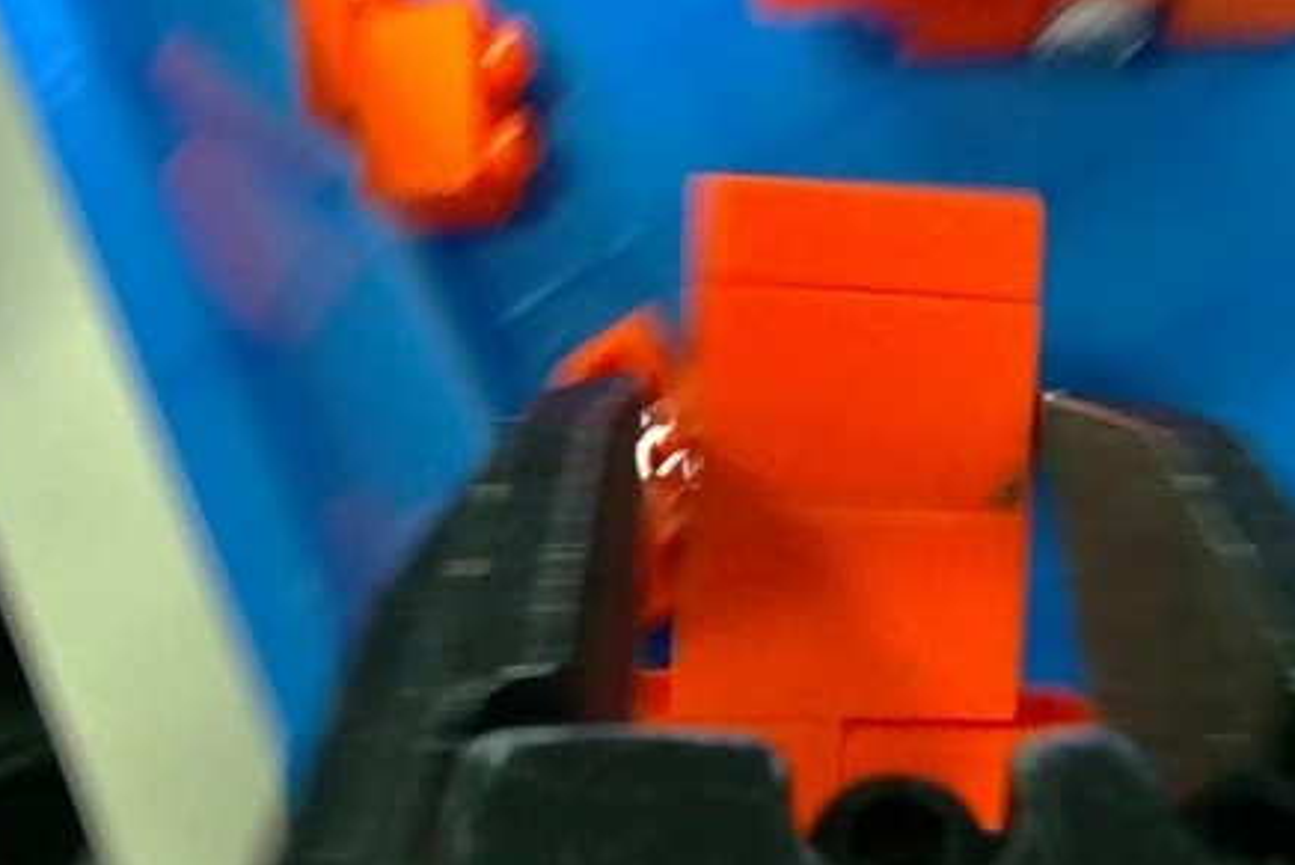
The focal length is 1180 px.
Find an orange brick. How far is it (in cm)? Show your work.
Pixel: (818, 610)
Edge pixels: (680, 589), (1019, 627)
Apparent size = sqrt((1019 - 680)**2 + (627 - 589)**2) = 341 px
Physical size ~ 3.3 cm
Distance from the camera = focal length * physical size / apparent size = 1180 * 3.3 / 341 = 11.4 cm
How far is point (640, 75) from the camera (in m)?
0.172
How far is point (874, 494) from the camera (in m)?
0.109
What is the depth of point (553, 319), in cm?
16.5
